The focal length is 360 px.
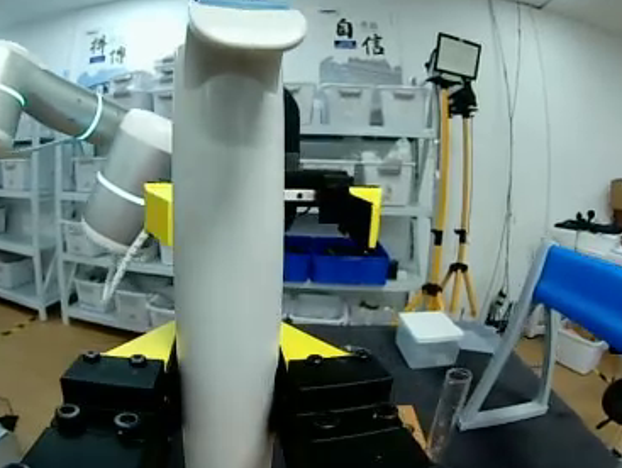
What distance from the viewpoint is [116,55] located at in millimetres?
2267

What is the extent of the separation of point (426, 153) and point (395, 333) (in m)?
1.700

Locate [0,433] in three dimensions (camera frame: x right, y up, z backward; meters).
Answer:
(-0.836, -0.638, -0.624)

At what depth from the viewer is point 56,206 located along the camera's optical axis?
192.2 centimetres

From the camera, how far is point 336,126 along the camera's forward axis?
1841 mm

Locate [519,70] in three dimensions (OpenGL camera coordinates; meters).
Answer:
(1.764, 1.200, -2.309)

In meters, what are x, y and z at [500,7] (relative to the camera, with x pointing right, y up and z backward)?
(1.713, 1.742, -2.231)

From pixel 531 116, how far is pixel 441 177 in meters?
1.400

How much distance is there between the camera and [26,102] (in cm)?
41.4

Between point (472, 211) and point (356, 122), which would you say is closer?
point (356, 122)

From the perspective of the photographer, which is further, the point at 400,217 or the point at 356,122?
the point at 400,217

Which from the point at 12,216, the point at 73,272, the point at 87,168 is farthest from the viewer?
the point at 12,216

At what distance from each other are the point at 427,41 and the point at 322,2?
0.831 m

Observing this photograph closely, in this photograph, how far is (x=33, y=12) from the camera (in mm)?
2027

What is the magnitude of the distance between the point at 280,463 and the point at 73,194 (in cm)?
217.9

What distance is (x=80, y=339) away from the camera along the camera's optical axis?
6.198ft

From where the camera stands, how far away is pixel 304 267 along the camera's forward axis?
189.6 centimetres

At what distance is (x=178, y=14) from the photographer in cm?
223.5

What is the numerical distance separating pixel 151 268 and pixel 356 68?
1.903 m

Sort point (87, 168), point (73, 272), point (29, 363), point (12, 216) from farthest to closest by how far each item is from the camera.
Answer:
point (12, 216) → point (73, 272) → point (87, 168) → point (29, 363)

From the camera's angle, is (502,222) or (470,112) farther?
(502,222)

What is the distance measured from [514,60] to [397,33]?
1027mm

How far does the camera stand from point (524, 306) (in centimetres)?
40.4
